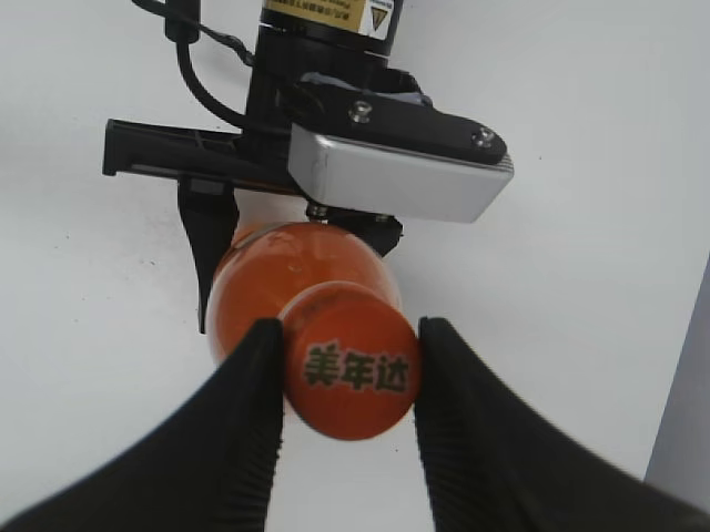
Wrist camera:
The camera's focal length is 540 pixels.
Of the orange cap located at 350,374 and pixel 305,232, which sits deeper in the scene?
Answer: pixel 305,232
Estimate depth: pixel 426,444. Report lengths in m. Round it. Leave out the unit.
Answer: 0.11
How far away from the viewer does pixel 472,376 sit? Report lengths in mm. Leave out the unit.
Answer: 91
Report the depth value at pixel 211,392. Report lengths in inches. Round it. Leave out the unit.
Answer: 3
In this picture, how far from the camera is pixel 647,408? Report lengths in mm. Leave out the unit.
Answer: 421
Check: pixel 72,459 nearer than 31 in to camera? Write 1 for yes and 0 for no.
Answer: 1
